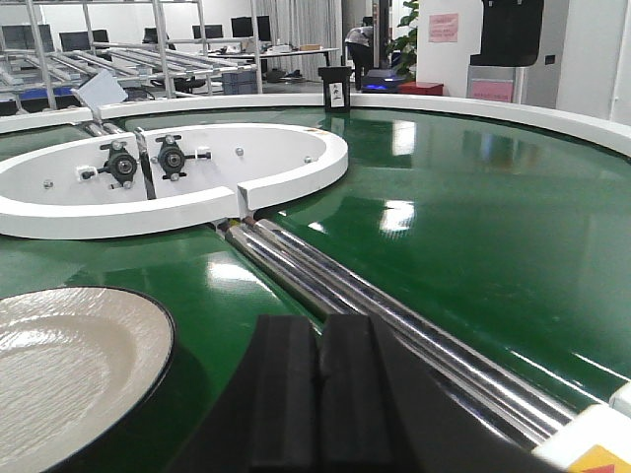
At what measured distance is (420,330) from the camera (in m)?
0.412

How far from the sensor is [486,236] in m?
0.587

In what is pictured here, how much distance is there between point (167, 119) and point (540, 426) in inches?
54.45

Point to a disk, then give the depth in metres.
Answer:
[59, 366], 0.349 metres

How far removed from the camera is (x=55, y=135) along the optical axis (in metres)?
1.318

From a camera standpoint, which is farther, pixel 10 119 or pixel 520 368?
pixel 10 119

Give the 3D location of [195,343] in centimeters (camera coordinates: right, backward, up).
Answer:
(-9.9, -40.3, -10.1)

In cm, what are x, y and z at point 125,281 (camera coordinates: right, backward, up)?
(-20.0, -51.5, -6.3)

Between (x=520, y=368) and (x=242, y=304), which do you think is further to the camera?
(x=242, y=304)

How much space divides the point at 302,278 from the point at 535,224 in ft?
1.048

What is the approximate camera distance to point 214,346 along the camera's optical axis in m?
0.398

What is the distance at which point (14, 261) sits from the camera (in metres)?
0.575

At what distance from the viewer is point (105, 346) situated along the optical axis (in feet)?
1.184

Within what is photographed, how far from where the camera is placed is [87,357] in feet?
1.165

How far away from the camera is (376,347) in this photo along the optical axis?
10.1 centimetres

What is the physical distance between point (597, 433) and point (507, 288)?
214 millimetres

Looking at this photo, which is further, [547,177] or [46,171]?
[46,171]

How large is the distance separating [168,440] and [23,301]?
0.628 ft
